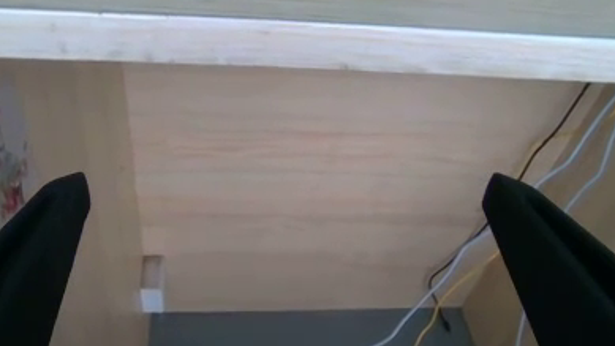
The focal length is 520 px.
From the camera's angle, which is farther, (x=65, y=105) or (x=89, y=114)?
(x=89, y=114)

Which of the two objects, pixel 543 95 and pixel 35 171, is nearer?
pixel 35 171

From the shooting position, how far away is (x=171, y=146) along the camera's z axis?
2.631ft

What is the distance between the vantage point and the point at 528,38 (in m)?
0.213

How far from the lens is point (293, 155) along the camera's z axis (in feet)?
2.819

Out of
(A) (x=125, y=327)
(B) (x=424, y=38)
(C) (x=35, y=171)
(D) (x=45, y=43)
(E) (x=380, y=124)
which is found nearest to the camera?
(D) (x=45, y=43)

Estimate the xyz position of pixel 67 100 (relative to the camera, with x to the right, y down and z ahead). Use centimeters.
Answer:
(-20.6, -6.1, 43.3)

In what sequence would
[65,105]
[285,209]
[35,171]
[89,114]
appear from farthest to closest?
[285,209]
[89,114]
[65,105]
[35,171]

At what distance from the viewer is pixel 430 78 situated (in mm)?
810

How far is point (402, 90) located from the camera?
0.815 m

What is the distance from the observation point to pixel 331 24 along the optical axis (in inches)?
7.79

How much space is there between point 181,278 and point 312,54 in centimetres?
90.2

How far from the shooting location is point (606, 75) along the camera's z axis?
23.4 centimetres

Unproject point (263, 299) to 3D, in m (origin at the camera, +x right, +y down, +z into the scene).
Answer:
(-0.099, 0.280, 1.118)

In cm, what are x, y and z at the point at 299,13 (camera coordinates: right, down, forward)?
(-0.4, -5.9, 20.1)

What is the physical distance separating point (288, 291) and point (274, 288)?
36mm

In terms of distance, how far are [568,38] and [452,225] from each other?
0.865 m

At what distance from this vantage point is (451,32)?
0.206 m

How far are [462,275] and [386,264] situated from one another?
0.179 m

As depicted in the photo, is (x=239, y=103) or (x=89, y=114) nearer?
(x=89, y=114)

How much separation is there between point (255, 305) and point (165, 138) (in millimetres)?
499

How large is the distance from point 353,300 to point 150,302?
46.3 cm

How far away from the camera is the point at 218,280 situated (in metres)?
1.050
